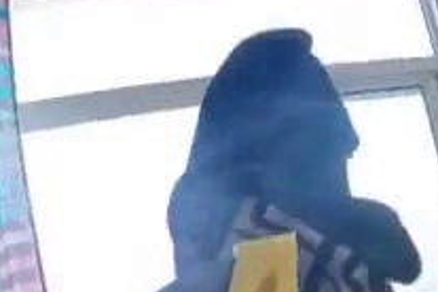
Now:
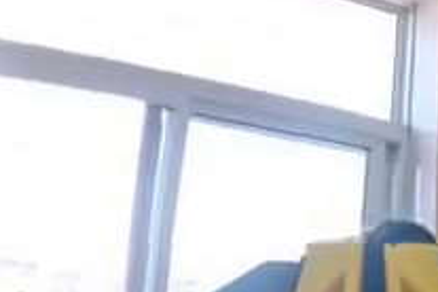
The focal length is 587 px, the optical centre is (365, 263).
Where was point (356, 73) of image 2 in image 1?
[389, 23]
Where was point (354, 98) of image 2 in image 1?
[395, 46]
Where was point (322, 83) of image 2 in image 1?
[363, 43]
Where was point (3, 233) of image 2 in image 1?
[118, 256]
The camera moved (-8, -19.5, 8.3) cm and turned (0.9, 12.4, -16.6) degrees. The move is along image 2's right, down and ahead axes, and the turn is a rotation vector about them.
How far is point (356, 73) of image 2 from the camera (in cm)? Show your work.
Match in image 1: (389, 23)
Lens distortion: too large to triangulate
Depth ~ 221.8 cm
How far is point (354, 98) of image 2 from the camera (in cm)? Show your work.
Match in image 1: (395, 46)
Lens distortion: too large to triangulate
Depth ~ 219.8 cm
